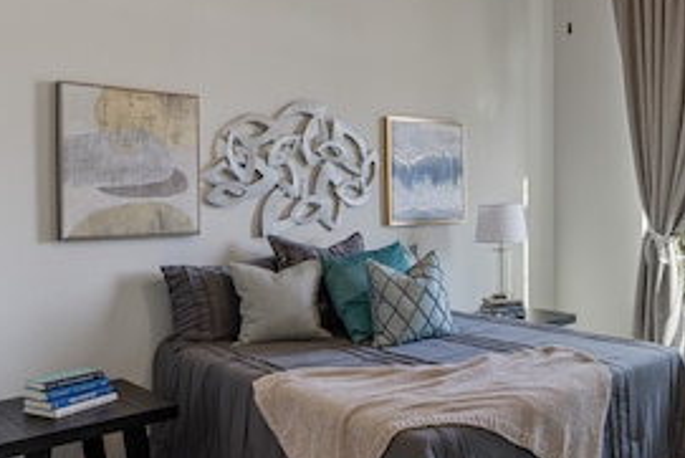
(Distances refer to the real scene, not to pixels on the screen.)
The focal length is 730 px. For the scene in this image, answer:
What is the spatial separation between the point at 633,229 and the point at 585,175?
50cm

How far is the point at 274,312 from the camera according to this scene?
317cm

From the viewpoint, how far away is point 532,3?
4745 mm

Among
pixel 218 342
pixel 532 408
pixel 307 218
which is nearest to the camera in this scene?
pixel 532 408

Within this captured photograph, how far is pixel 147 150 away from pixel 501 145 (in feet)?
7.59

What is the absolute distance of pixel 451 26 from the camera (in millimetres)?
4363

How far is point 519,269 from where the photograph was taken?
4.76 m

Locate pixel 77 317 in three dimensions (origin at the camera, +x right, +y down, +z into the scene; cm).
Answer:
(-102, 35, 318)

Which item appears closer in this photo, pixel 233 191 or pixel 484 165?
pixel 233 191

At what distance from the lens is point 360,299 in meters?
3.27

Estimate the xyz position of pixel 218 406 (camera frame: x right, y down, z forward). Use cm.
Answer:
(-42, 64, 281)

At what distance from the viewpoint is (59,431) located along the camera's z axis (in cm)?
252

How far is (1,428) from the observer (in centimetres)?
257

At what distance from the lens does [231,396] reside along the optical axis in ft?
8.97

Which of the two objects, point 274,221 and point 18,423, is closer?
point 18,423

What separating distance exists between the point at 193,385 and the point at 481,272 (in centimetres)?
219

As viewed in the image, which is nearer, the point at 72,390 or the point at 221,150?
the point at 72,390

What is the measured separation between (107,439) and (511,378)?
174 cm

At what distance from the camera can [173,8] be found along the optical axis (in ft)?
11.0

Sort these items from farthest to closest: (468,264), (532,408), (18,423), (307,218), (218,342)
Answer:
1. (468,264)
2. (307,218)
3. (218,342)
4. (18,423)
5. (532,408)

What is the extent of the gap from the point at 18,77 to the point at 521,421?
225 centimetres

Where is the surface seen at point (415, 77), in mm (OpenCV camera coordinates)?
(445, -887, 4218)

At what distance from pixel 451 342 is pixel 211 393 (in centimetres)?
97
